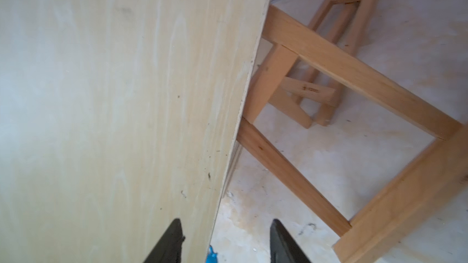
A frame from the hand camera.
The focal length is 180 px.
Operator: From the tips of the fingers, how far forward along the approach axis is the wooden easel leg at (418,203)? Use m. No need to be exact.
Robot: 0.06 meters forward.
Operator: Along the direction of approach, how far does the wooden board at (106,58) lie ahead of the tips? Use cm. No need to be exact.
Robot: The wooden board at (106,58): 6 centimeters.
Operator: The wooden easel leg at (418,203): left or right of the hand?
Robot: Right.
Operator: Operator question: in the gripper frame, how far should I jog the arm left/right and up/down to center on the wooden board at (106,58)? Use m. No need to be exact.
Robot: Aligning the claw with the wooden board at (106,58) in gripper coordinates takes 0.07 meters to the left and 0.07 meters up.
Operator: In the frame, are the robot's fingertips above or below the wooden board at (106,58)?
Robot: The robot's fingertips appear below the wooden board at (106,58) in the frame.
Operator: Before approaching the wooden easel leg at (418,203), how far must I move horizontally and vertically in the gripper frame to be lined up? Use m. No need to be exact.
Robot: Go 0.18 meters to the right and 0.04 meters down.
